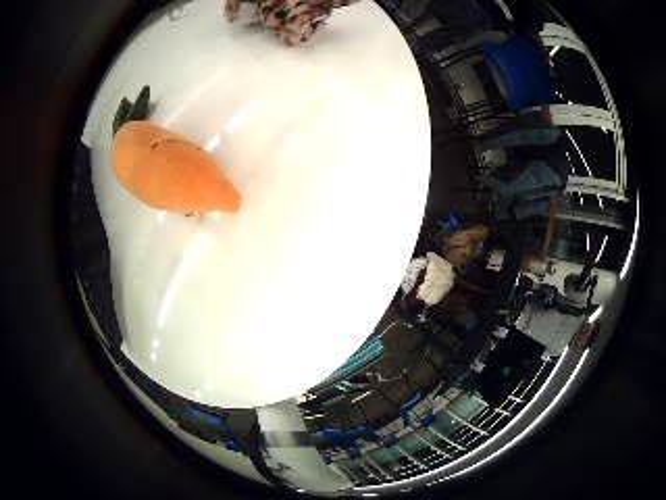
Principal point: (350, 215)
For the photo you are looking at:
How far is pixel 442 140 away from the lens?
126.4 centimetres

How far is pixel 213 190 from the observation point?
7.4 cm

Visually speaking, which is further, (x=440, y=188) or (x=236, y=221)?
(x=440, y=188)

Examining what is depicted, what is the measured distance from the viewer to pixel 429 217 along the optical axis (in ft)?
4.076

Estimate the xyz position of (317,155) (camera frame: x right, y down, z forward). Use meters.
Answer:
(-0.035, -0.054, 0.141)

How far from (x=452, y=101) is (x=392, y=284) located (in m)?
2.116

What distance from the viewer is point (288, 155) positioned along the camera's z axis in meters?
0.129

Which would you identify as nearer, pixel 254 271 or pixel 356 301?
pixel 254 271

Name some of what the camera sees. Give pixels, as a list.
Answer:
- floor [415,353]

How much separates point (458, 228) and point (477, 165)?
1.293 meters

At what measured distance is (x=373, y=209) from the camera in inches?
6.83

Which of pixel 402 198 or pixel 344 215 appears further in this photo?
pixel 402 198

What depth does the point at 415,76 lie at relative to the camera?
184 millimetres

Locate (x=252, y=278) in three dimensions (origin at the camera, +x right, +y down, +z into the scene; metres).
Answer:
(-0.097, 0.063, 0.124)

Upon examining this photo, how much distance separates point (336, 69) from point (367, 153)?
4.18 inches

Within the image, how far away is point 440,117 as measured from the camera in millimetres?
1257

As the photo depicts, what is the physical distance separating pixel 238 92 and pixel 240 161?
0.071 metres

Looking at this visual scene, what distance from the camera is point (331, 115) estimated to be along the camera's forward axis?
141 mm
